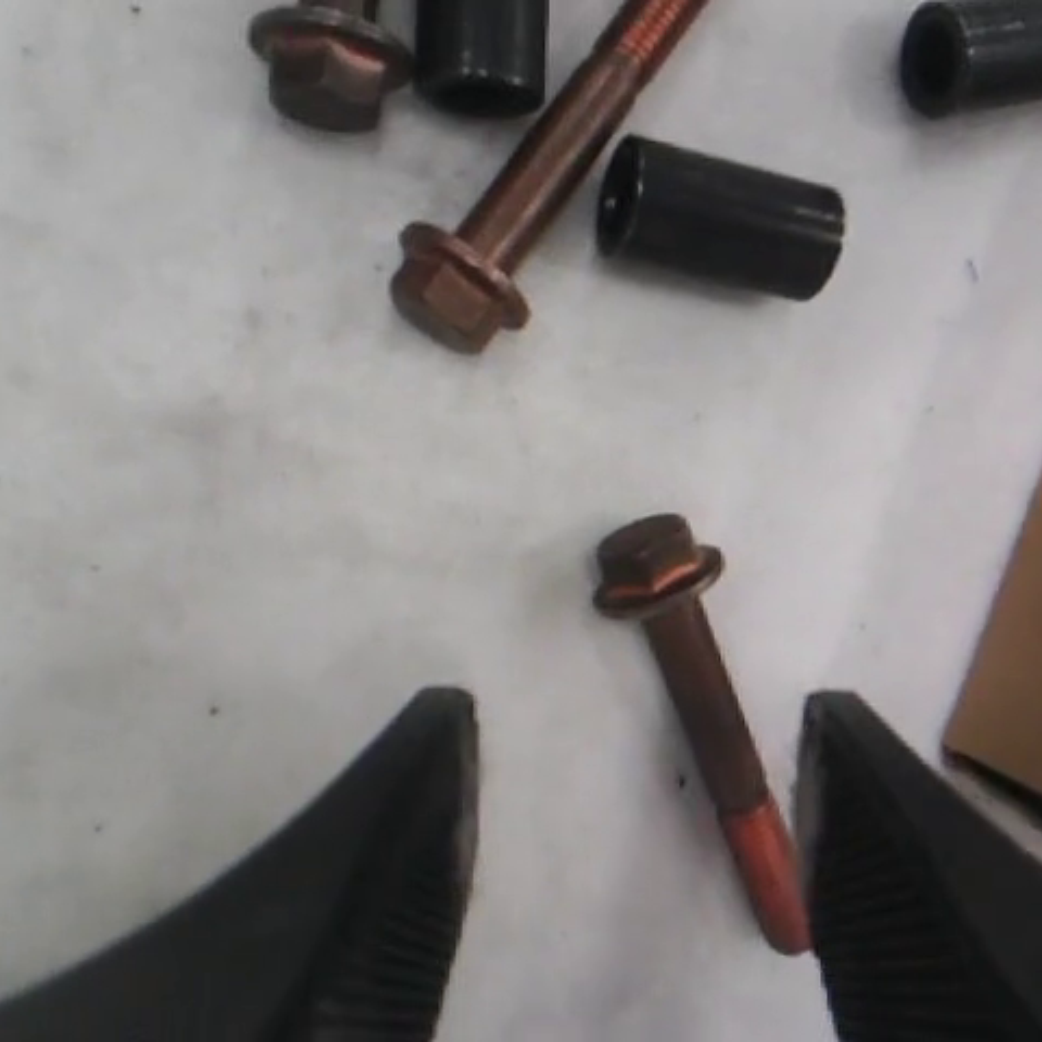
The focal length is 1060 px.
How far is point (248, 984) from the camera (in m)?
0.064
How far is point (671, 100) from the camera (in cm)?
16.4
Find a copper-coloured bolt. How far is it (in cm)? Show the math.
Pixel: (333, 64)
Edges: (270, 66), (411, 66)
Apparent size = 411 - 270 = 141 px
Real size ≈ 1.7 cm
Depth = focal length × real size / apparent size = 1060 × 1.7 / 141 = 12.8 cm
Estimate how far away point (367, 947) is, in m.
0.075
